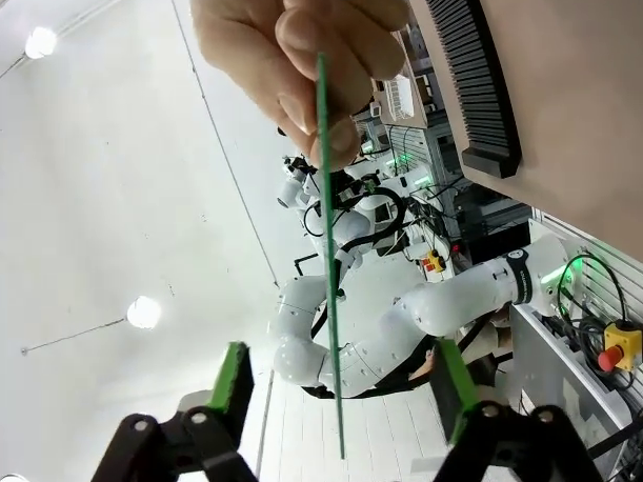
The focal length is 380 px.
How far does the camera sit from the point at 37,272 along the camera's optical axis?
3.984m

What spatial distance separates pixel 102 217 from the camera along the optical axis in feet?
15.479

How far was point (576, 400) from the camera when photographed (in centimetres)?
73.2

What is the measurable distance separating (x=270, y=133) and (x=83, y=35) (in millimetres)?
3128

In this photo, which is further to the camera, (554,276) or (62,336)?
(62,336)

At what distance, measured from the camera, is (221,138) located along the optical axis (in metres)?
4.860

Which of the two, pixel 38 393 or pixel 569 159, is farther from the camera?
pixel 38 393

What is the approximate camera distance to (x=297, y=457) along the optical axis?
9.552 feet

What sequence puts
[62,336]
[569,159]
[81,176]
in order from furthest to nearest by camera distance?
1. [81,176]
2. [62,336]
3. [569,159]

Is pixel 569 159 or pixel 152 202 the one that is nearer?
pixel 569 159

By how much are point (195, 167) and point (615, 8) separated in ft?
16.836

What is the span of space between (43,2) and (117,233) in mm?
3429

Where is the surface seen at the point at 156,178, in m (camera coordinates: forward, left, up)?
(4.799, 2.261, 0.859)

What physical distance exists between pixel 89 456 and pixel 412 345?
4.309 metres

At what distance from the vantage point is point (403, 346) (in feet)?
2.613

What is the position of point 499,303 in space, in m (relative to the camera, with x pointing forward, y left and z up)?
(0.784, -0.402, -0.141)

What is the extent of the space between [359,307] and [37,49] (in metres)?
4.758

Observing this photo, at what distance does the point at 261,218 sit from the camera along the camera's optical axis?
5.314 metres

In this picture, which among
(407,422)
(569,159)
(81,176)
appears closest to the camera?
(569,159)

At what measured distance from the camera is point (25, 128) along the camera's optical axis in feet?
13.222

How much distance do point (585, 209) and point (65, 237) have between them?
18.990 feet

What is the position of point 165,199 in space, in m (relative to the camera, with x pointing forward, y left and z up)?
(4.906, 2.150, 0.577)

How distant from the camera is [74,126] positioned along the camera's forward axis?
4.278m
